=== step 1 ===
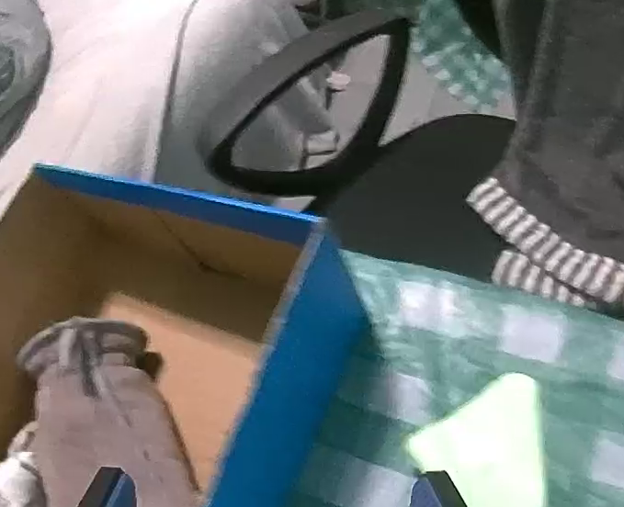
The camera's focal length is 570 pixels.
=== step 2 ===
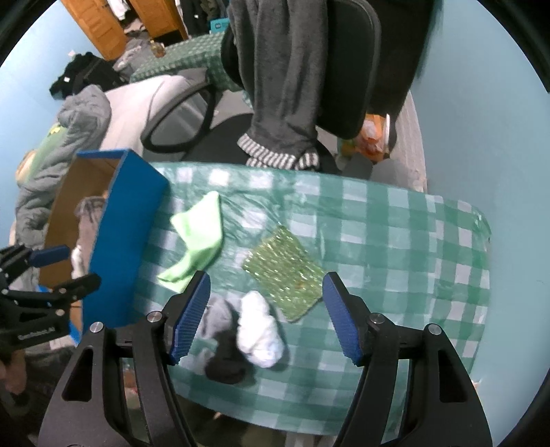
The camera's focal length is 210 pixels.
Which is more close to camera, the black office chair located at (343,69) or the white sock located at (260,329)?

The white sock.

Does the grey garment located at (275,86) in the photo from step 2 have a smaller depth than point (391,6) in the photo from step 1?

Yes.

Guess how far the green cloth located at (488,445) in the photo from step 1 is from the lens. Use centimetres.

28.5 centimeters.

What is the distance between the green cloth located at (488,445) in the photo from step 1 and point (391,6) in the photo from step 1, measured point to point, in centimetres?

140.5 centimeters.

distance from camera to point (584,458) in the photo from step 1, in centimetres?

27.3 centimeters.

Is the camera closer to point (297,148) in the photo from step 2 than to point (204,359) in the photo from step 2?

No.

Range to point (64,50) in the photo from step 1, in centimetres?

110.4 centimeters.

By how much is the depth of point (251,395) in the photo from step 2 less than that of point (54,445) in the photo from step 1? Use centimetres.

8.1 centimeters.

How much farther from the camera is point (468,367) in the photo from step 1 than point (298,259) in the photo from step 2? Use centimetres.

6.1 centimeters.

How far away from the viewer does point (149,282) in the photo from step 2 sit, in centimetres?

29.8 centimeters.

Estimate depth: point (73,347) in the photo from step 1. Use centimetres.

31.6 centimeters.

